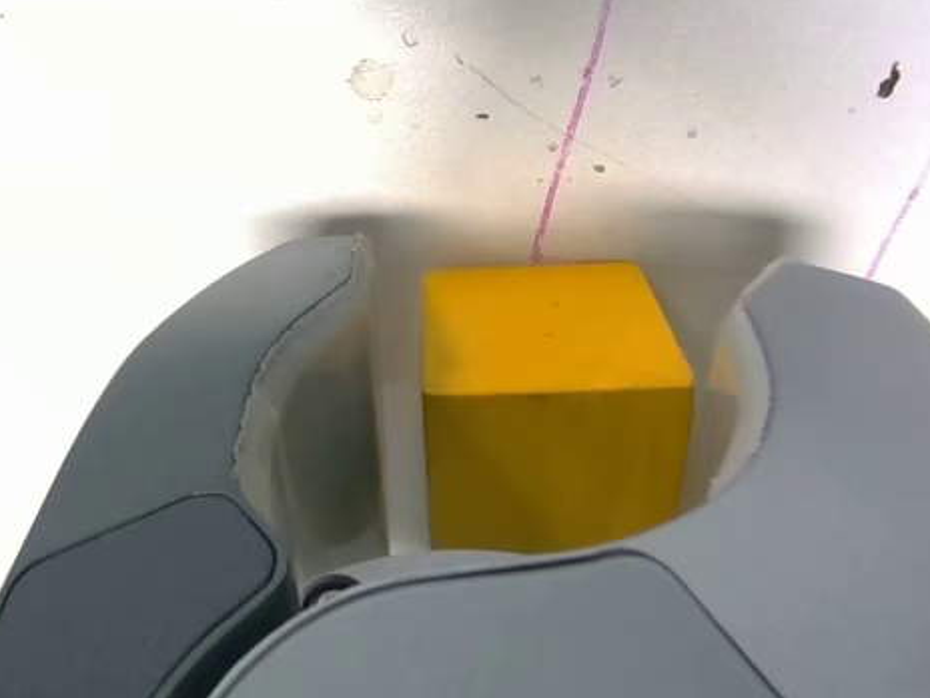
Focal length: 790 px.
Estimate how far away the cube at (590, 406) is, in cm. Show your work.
True span ~ 4.0 cm
Edges: (423, 411), (693, 403)
Span in pixels = sqrt((693 - 423)**2 + (411 - 403)**2) = 270 px
Depth = focal length * true span / span in pixels = 790 * 4.0 / 270 = 11.7 cm
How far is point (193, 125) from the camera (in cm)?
13.9
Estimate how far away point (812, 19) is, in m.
0.12
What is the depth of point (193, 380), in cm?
8.9
